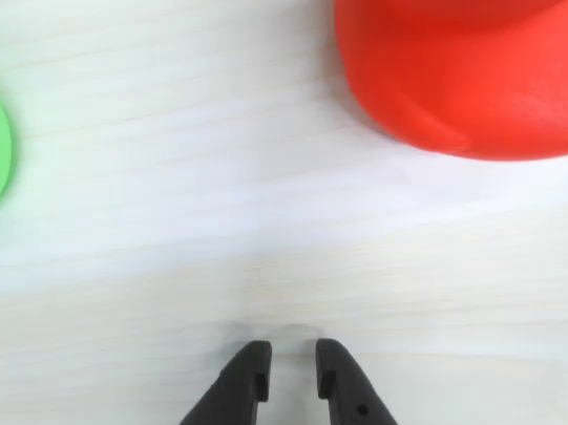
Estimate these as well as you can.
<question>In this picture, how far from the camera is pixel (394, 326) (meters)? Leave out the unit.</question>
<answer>0.115</answer>
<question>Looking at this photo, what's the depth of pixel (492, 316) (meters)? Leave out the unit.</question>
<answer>0.115</answer>
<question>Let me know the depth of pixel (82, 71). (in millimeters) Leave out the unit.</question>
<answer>126</answer>
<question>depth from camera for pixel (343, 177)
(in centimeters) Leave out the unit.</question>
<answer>12.0</answer>
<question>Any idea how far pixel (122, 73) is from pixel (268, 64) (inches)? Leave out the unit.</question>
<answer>2.0</answer>
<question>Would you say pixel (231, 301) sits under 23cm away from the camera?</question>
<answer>Yes.</answer>
